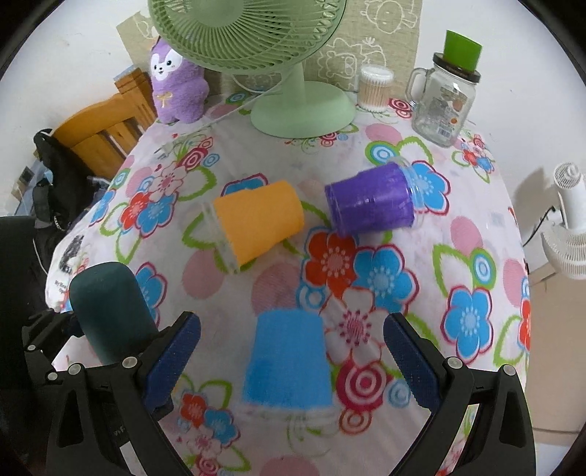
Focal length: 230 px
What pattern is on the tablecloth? It has red, blue and pink flowers with green swirls and round dots on a pale background.
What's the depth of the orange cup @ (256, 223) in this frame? About 7 inches.
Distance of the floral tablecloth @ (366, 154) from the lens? About 11 inches.
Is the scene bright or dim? Bright, with soft light
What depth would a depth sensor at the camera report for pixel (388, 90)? About 11 inches.
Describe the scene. Several colourful cups lie or stand on a table with a patterned cloth, with a green fan, a glass jar and a purple owl-like toy towards the back. Black gripper parts reach in from the bottom and left edges.
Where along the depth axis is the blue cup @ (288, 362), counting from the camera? About 5 inches.
